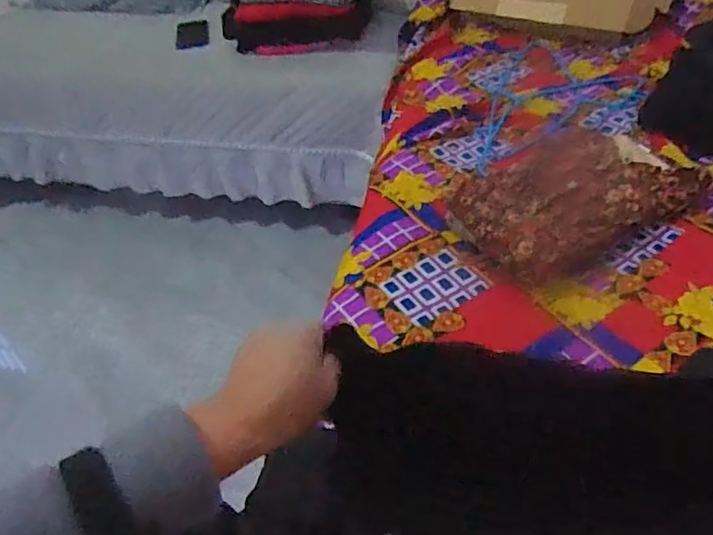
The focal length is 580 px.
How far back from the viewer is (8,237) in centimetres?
161.0

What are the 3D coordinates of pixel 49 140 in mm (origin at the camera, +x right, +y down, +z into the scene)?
(-760, -315, 1426)

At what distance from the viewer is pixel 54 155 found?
146.4cm

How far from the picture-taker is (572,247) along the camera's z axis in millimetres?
700

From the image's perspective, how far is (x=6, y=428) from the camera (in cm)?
112.3

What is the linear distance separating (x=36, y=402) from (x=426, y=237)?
2.899 ft

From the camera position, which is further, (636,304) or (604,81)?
(604,81)

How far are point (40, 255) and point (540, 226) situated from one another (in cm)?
137.4

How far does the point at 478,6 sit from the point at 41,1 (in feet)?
3.47

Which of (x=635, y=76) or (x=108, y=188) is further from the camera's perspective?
(x=108, y=188)

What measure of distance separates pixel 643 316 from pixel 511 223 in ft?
0.60

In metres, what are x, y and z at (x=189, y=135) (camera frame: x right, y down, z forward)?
(-0.389, -0.308, 1.346)

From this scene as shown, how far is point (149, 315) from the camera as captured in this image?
1.27m

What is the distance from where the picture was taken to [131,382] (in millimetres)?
1156

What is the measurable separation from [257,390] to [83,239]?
1427 millimetres

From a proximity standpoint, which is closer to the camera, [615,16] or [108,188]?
[615,16]

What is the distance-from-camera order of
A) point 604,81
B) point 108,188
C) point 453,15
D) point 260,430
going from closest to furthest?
1. point 260,430
2. point 604,81
3. point 453,15
4. point 108,188

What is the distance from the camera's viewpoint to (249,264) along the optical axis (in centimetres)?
138.5

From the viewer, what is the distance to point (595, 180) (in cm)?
75.2

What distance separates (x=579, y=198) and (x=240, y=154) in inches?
32.99

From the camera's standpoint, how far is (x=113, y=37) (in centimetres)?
135.1

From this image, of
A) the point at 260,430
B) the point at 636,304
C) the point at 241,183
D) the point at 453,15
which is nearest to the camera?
the point at 260,430

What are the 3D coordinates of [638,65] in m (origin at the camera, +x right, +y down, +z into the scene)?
(0.532, -0.381, 1.092)
